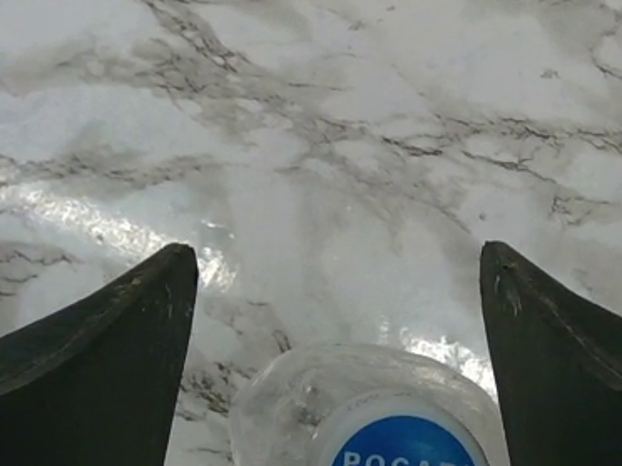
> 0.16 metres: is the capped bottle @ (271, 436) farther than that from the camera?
yep
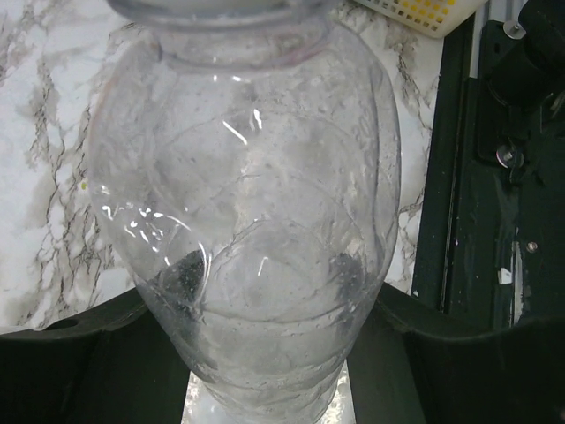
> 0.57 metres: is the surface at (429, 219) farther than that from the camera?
nope
